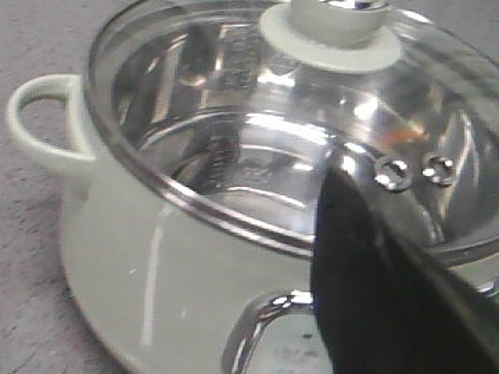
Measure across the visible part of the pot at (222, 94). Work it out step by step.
Real size ≈ 26.1 cm
Opposite edges: (98, 336), (439, 29)
Size in pixels = √((439 - 98)² + (336 - 29)²) = 459 px
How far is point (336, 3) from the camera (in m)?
0.312
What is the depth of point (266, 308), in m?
0.270
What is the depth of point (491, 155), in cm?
34.4
